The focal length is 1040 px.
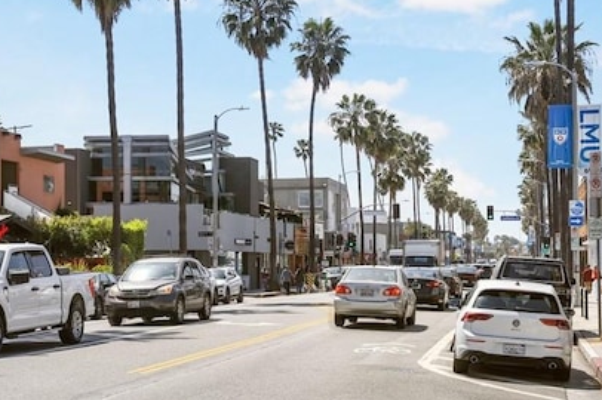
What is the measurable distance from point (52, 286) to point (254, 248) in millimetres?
51444

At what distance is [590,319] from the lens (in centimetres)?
3293

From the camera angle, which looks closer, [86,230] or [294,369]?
[294,369]

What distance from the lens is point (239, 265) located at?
72.2 metres

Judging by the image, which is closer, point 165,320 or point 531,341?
point 531,341

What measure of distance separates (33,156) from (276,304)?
20.6 m

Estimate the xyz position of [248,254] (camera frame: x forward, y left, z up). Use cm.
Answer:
(7371, 375, -386)

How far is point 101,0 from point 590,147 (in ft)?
68.6

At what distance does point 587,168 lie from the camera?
26.1 metres

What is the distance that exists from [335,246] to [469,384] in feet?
192

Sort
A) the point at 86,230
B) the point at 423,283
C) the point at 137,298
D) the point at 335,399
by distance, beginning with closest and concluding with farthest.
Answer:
the point at 335,399, the point at 137,298, the point at 423,283, the point at 86,230

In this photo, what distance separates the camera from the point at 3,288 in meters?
17.4

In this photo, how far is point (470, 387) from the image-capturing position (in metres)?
14.6

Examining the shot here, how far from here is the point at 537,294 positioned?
16.2m

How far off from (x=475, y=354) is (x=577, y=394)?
1.80m

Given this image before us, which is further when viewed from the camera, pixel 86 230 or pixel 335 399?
pixel 86 230

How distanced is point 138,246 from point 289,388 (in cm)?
4094

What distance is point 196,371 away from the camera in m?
15.3

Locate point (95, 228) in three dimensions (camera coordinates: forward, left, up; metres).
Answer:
(51.79, 10.31, -1.45)

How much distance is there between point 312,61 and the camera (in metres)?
69.0

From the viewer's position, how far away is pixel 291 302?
4395 cm

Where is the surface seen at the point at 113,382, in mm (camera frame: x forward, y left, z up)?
(13649, 2485, -2426)

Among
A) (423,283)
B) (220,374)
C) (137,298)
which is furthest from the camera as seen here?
(423,283)
